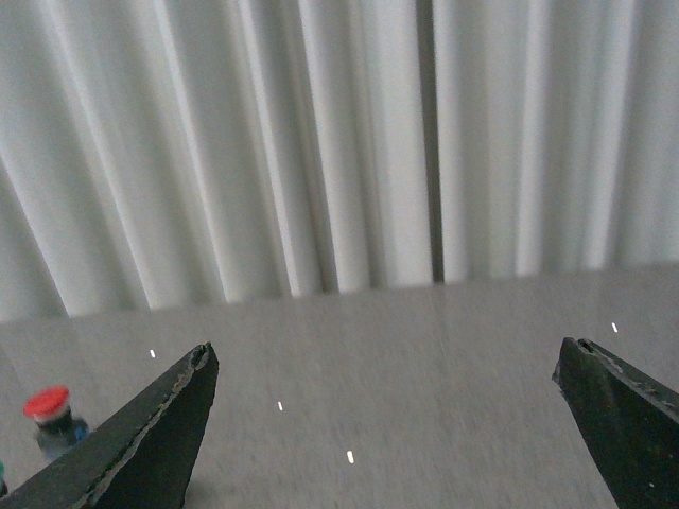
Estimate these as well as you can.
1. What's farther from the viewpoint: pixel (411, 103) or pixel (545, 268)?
Pixel (545, 268) is further.
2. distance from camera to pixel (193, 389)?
3.4 inches from the camera.
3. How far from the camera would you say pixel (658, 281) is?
Roughly 24.3 inches from the viewpoint.
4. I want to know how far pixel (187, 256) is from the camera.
Around 28.6 inches.
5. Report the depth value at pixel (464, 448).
It's about 14.8 inches away.
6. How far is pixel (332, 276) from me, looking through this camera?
Around 28.7 inches.
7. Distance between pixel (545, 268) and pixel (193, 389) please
I get 27.9 inches.
